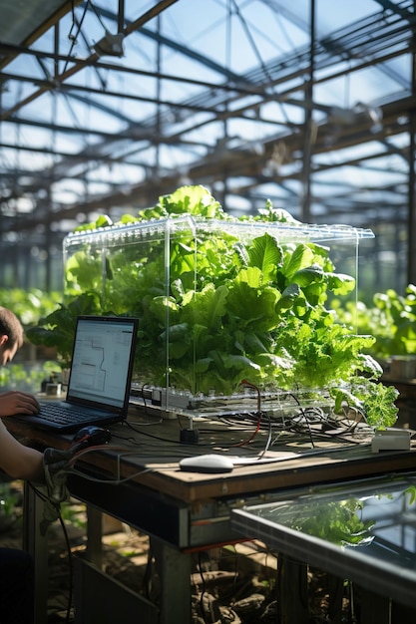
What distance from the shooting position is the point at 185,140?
782 centimetres

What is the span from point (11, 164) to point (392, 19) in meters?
6.84

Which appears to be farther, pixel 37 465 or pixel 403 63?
pixel 403 63

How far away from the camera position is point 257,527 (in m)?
1.30

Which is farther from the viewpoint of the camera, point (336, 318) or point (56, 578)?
point (56, 578)

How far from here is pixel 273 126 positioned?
746 cm

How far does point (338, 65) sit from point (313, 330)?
3689mm

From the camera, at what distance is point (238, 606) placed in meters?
2.55

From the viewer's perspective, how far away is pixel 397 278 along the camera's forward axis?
8.41 metres

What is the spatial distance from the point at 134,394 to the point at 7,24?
7.50 feet

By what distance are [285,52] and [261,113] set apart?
69 centimetres

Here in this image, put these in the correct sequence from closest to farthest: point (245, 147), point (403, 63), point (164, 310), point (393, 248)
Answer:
1. point (164, 310)
2. point (403, 63)
3. point (245, 147)
4. point (393, 248)

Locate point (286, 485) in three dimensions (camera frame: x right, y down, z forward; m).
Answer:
(0.16, 0.36, 1.50)

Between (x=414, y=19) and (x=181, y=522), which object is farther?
(x=414, y=19)

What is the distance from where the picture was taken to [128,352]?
1930mm

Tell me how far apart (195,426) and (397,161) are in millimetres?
6084

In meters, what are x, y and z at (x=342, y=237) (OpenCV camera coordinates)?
(0.43, -0.24, 2.30)

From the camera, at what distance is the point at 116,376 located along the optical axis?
1976 mm

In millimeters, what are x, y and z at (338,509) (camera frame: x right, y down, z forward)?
(254, 384, 1401)

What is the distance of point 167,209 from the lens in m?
2.29

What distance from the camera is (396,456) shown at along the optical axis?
1677 millimetres

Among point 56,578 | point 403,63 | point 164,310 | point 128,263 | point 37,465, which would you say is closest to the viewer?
point 37,465

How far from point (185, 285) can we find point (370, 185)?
6892 millimetres
